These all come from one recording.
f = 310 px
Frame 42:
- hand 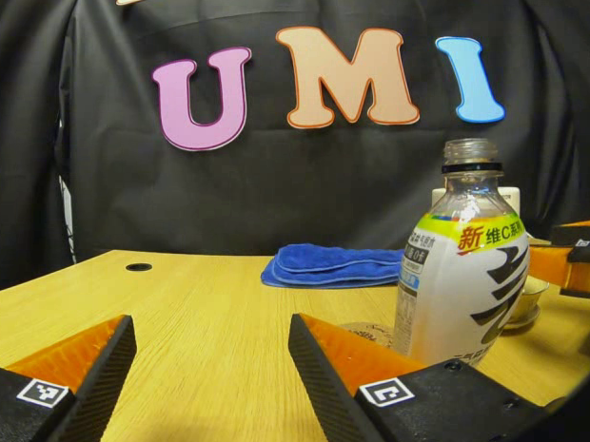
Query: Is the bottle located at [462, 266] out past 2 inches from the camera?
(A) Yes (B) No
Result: (A)
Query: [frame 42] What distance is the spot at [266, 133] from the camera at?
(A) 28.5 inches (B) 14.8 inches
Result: (A)
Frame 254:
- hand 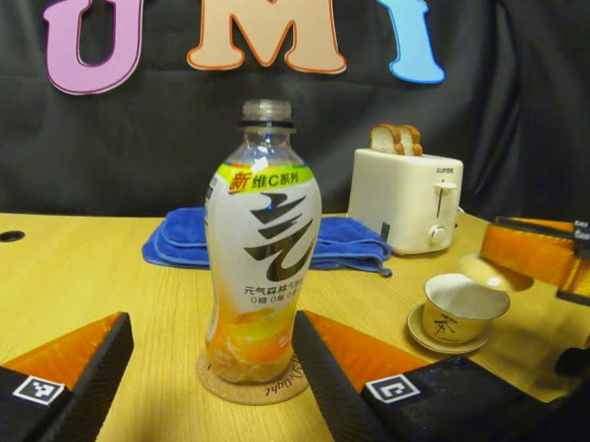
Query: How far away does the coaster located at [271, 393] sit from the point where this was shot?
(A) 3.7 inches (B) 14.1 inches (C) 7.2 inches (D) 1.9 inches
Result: (C)
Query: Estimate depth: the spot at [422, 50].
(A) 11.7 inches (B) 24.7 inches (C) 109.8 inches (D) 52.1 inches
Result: (B)
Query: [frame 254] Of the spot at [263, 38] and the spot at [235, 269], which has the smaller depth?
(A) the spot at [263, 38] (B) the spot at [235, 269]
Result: (B)
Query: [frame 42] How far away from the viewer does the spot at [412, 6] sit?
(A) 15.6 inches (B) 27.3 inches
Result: (B)
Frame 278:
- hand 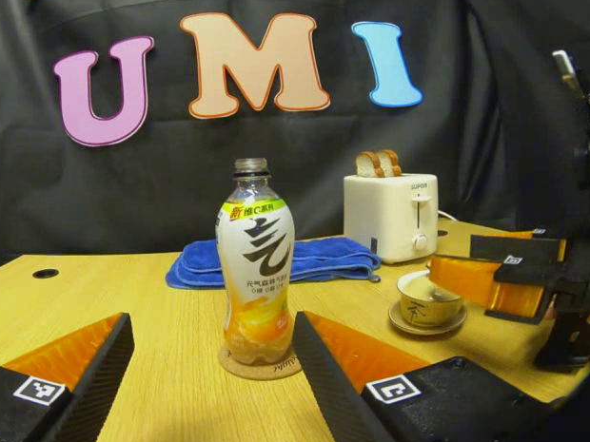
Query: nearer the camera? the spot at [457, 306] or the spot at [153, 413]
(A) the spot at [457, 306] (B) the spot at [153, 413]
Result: (B)
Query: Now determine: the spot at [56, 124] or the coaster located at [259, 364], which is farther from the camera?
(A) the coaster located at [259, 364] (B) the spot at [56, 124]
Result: (B)
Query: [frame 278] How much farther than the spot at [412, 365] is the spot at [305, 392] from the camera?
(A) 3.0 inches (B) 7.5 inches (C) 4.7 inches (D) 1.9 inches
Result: (C)
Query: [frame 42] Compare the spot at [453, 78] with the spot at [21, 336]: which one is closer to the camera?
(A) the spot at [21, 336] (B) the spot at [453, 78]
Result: (A)
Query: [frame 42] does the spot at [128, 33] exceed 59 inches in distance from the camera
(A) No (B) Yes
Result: (A)
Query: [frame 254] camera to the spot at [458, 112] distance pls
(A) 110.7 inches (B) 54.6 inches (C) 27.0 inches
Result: (C)
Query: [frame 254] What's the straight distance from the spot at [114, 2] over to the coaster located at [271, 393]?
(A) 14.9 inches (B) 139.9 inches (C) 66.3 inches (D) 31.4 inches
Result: (D)
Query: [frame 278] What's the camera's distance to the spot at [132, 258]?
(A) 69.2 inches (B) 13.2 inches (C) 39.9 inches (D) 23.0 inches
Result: (D)
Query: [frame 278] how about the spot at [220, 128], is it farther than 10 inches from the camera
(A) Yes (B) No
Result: (A)
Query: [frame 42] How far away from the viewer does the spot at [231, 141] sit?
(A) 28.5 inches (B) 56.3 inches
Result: (A)
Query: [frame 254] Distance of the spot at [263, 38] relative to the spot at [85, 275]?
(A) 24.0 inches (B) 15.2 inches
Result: (A)
